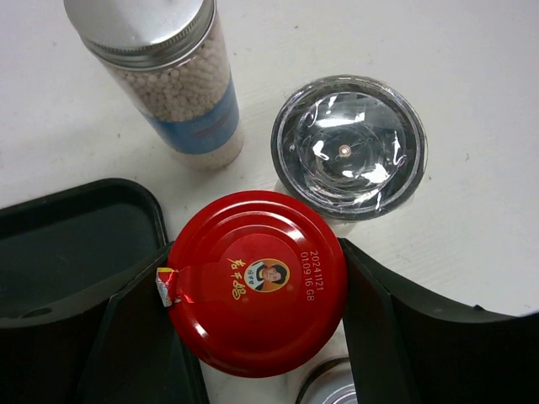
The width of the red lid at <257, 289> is 6.0cm.
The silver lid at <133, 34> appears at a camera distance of 12.4cm.
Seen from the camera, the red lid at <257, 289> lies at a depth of 11.7cm.
